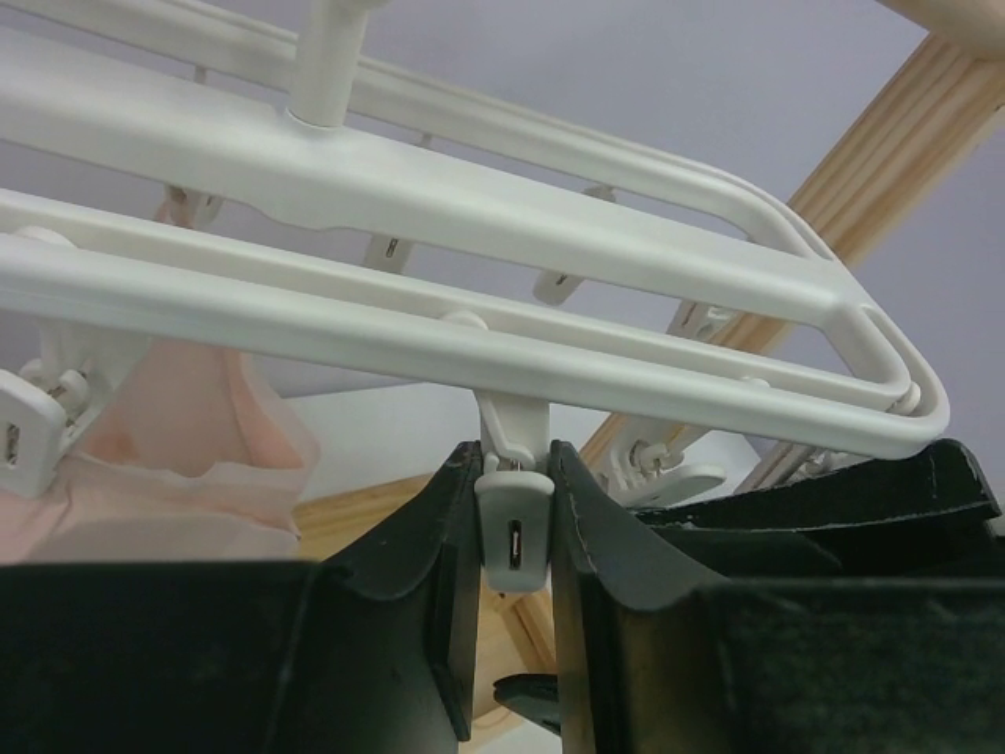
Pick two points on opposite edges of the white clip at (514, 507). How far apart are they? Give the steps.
True size ≈ 4.4 cm
Endpoints: (514, 396), (514, 591)
Size in pixels = 591 − 396 = 195 px
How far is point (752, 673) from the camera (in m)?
0.030
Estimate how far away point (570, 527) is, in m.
0.092
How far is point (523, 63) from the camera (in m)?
0.489
